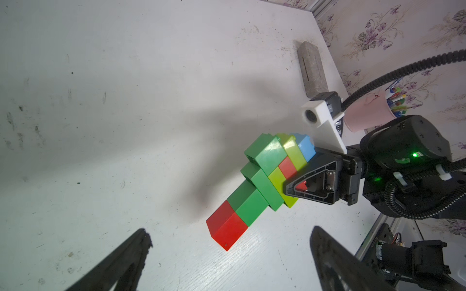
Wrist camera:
- width of the green block at (264, 153) (mm): 43
